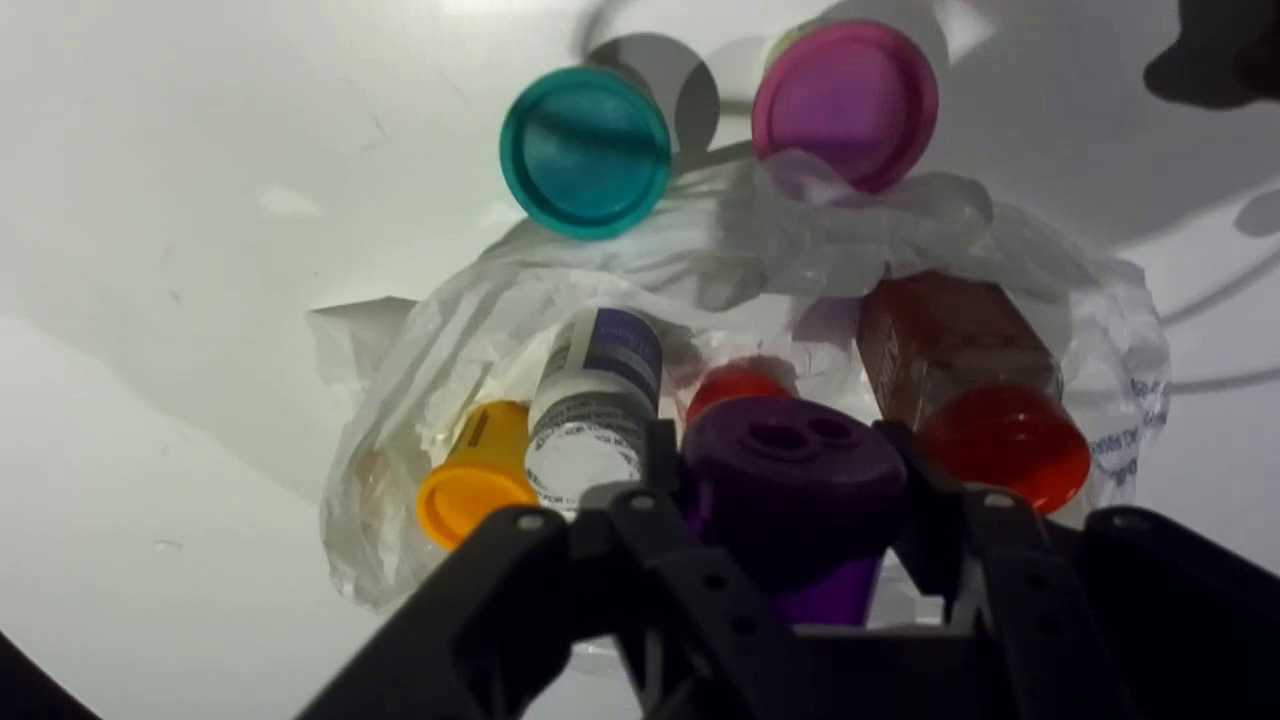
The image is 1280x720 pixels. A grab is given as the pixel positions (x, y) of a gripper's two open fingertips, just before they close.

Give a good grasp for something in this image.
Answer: [[489, 83], [696, 174]]

